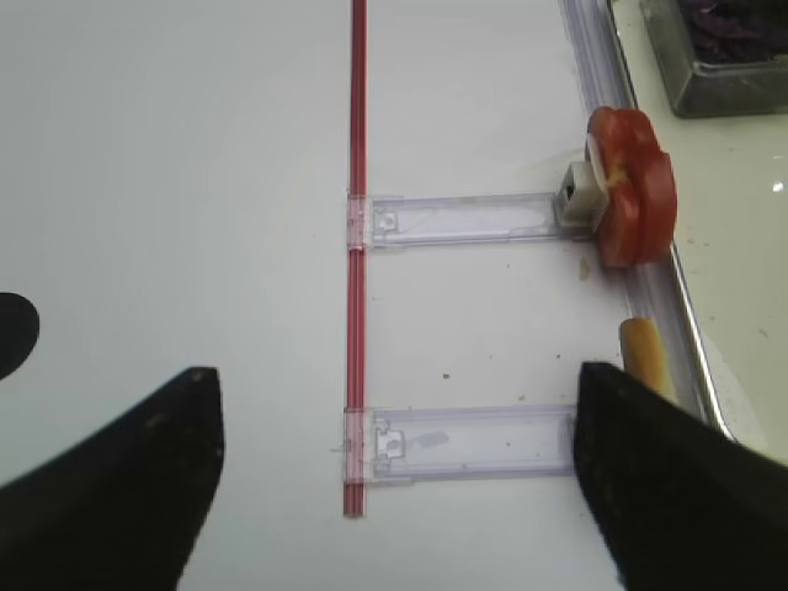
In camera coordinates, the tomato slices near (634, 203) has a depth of 31.5 centimetres.
